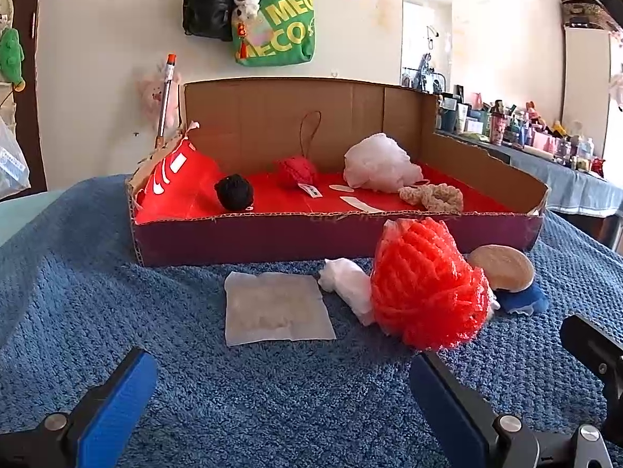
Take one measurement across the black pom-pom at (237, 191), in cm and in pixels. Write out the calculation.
Actual size ≈ 3.3 cm
Endpoints: (220, 200), (251, 185)
Apparent size = √((251 − 220)² + (200 − 185)²) = 34 px
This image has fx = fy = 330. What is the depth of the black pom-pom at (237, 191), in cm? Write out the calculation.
Depth = focal length × actual size ÷ apparent size = 330 × 3.3 ÷ 34 = 32.0 cm
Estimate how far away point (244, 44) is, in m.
1.03
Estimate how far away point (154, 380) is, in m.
0.11
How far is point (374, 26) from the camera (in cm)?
115.4
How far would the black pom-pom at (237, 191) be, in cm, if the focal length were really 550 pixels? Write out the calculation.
Depth = focal length × actual size ÷ apparent size = 550 × 3.3 ÷ 34 = 53.4 cm
